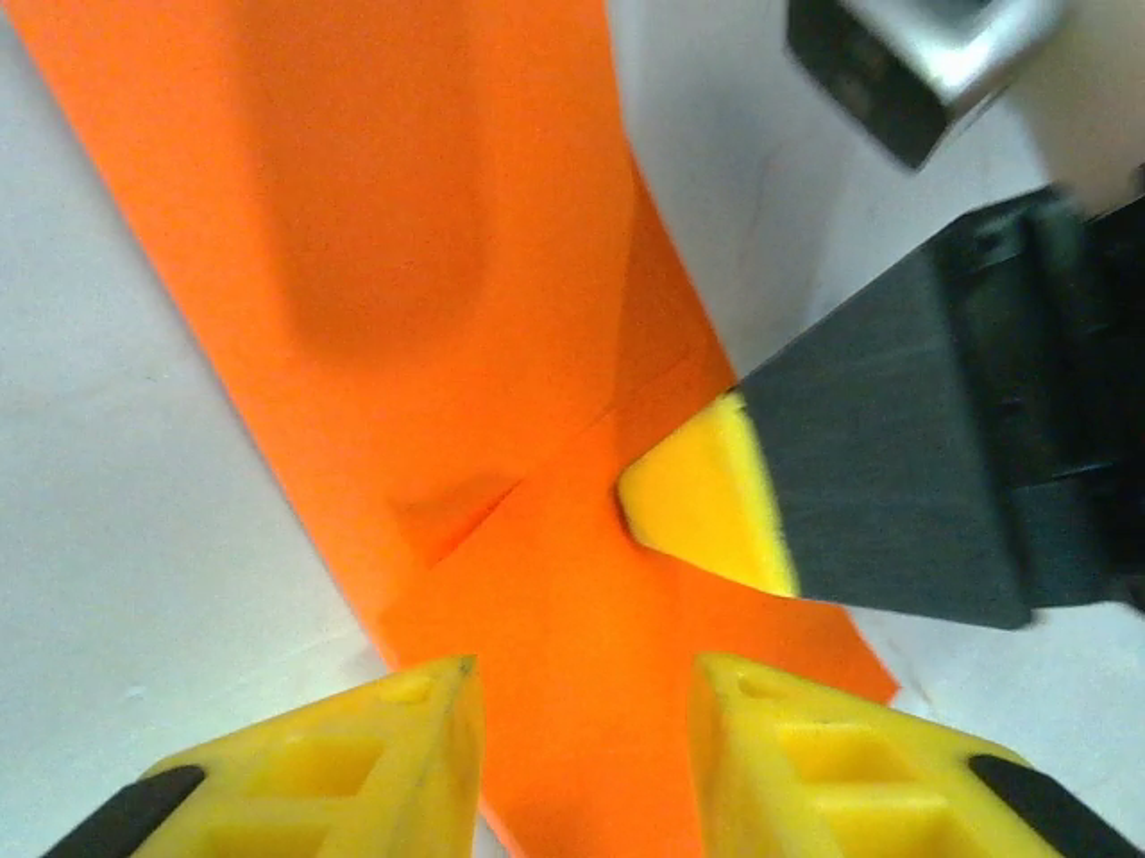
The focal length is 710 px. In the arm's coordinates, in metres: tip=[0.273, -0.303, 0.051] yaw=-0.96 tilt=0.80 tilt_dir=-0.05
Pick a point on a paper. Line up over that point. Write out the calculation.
Paper: pixel (448, 304)
Spot straight below the gripper: (471, 651)
Error right in the image ≈ -0.006 m
Error up in the image ≈ 0.063 m
Image right, in the arm's axes = (cos(yaw), sin(yaw)) = (cos(-0.96), sin(-0.96)) = (0.574, -0.819)
Image up, in the arm's axes = (-sin(yaw), cos(yaw)) = (0.819, 0.574)
Move = error right · image right + error up · image up = -0.006 · (0.574, -0.819) + 0.063 · (0.819, 0.574) = (0.048, 0.041) m
New position = tip + move = (0.273, -0.303) + (0.048, 0.041) = (0.321, -0.262) m
Length of the move = √(0.048² + 0.041²) = 0.063 m
Lined up to begin with (within 0.02 m)? 0.063 ≥ 0.02, so no
